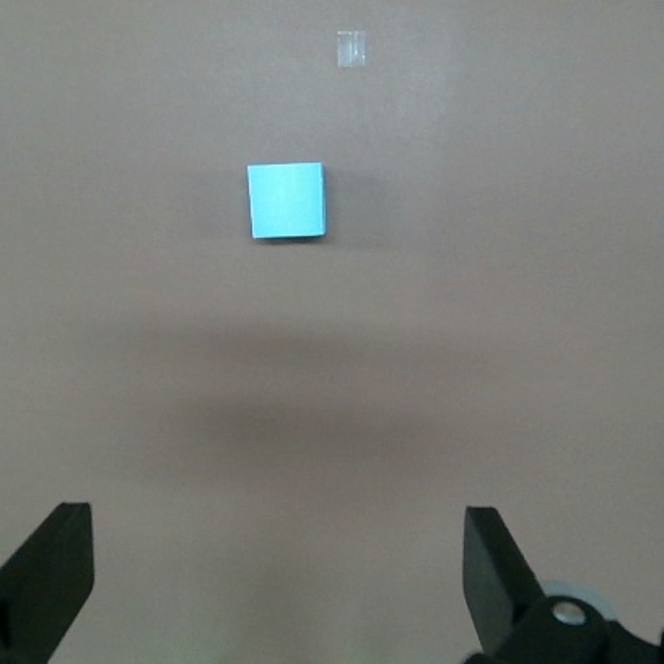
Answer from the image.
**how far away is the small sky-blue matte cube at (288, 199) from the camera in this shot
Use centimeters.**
Somewhere near 53.3 cm.

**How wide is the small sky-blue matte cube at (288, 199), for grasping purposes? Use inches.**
I'd say 2.5 in.

